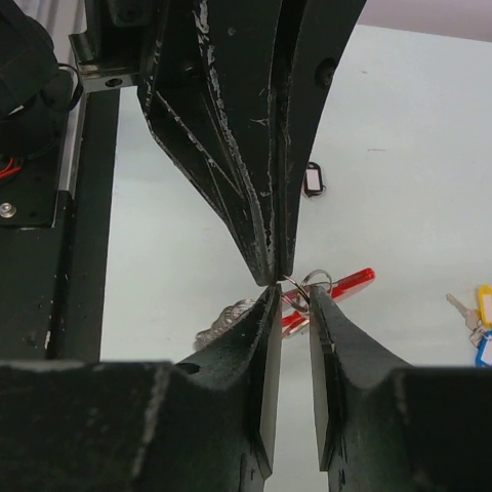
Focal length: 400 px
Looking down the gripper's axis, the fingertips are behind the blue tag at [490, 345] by 11 cm.
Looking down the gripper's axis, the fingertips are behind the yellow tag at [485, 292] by 17 cm.
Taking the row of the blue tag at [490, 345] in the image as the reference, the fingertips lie above it.
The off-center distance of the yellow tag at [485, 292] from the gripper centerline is 21 cm to the right.
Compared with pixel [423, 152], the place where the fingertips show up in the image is lower.
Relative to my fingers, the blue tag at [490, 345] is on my right.
